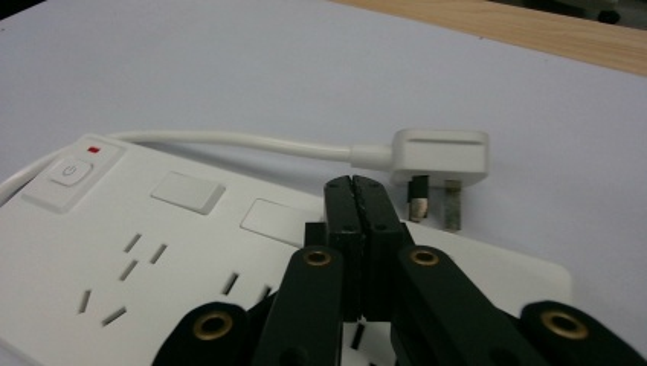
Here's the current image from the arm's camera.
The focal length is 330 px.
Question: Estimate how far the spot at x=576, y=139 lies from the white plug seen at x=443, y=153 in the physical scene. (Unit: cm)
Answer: around 9 cm

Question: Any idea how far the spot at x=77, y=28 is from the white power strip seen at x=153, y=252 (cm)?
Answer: around 30 cm

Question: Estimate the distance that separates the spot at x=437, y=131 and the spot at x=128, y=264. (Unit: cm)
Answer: around 12 cm

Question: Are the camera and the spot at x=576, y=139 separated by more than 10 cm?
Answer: yes

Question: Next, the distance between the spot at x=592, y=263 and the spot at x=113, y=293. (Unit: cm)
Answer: around 17 cm

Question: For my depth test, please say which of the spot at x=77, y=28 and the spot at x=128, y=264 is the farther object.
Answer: the spot at x=77, y=28

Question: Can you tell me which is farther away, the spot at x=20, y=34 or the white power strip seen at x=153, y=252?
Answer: the spot at x=20, y=34

